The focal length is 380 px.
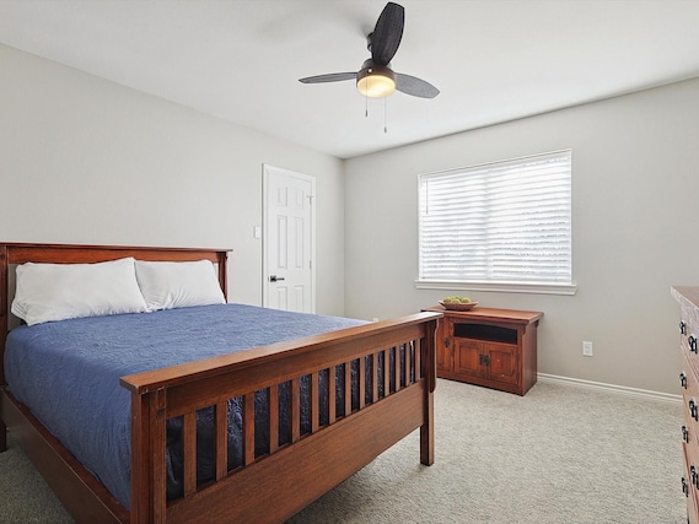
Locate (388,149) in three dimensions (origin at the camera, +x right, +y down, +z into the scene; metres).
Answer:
(0.48, -1.35, 4.55)

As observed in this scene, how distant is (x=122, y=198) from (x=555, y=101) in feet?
11.8

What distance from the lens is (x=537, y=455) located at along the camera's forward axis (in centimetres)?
210

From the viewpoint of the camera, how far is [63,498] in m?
1.37

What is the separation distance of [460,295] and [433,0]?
8.93 feet

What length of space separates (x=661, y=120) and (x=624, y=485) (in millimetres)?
2642

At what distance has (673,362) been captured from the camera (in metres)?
2.81

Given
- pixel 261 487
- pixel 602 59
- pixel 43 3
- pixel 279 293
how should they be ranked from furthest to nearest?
pixel 279 293 > pixel 602 59 > pixel 43 3 > pixel 261 487

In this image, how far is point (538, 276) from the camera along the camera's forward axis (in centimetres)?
347

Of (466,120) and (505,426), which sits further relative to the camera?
(466,120)

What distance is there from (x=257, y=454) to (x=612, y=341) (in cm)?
308

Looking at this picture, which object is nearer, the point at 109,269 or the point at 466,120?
the point at 109,269

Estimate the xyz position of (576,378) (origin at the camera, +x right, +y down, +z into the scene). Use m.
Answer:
(1.98, 1.01, 3.24)

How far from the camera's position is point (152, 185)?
320 cm

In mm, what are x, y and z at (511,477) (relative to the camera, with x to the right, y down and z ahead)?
(822, 1094, 1899)

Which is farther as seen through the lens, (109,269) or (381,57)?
(109,269)

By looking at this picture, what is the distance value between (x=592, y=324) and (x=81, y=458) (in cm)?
350

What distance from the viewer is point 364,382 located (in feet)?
5.36

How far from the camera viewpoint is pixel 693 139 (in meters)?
2.73

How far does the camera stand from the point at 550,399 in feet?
9.72

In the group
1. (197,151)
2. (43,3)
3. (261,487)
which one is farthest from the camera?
(197,151)

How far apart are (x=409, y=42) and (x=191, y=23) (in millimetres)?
1295

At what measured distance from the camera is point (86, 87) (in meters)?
2.83
